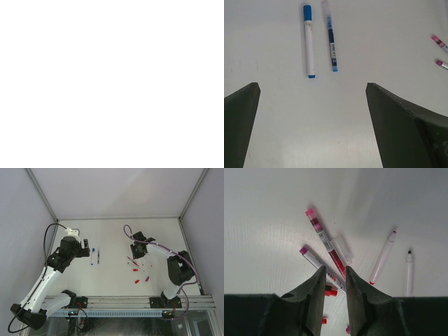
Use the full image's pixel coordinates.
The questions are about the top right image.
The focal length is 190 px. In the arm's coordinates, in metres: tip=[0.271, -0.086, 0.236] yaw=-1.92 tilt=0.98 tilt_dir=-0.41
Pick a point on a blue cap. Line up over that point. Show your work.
Blue cap: at (307, 13)
Spot straight below the gripper: (301, 85)
Error right in the image ≈ 0.012 m
Error up in the image ≈ 0.140 m
Image right, in the arm's axes = (cos(yaw), sin(yaw)) = (cos(-1.92), sin(-1.92)) = (-0.342, -0.940)
Image up, in the arm's axes = (-sin(yaw), cos(yaw)) = (0.940, -0.342)
Move = error right × image right + error up × image up = 0.012 × (-0.342, -0.940) + 0.140 × (0.940, -0.342) = (0.127, -0.059) m
Target = tip + move = (0.271, -0.086) + (0.127, -0.059) = (0.398, -0.145) m
Distance to move = √(0.127² + (-0.059)²) = 0.140 m
Lined up already (within 0.02 m)? 0.140 ≥ 0.02, so no
